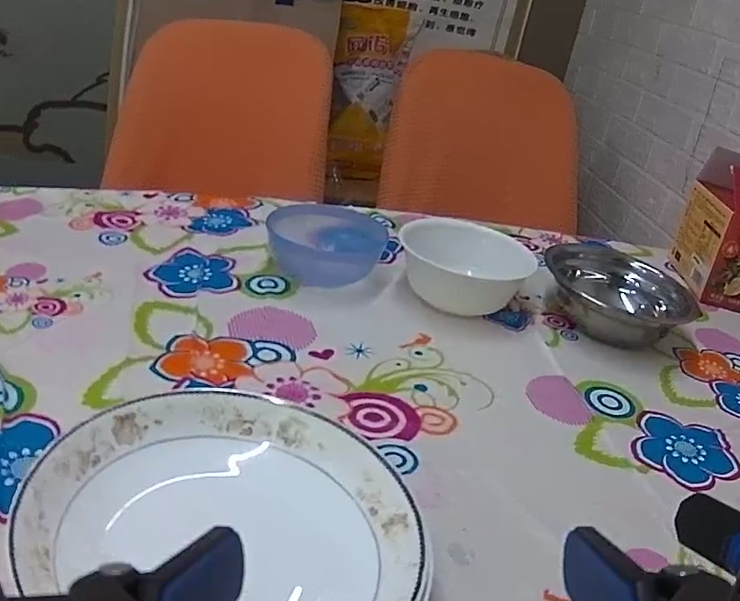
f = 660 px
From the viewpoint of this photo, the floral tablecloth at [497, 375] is 46.0 cm away.
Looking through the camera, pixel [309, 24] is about 128.3 cm away.
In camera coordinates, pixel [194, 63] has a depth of 102.4 cm.
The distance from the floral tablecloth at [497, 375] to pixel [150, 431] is 25.2 cm.
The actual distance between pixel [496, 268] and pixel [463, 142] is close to 62.5 cm.
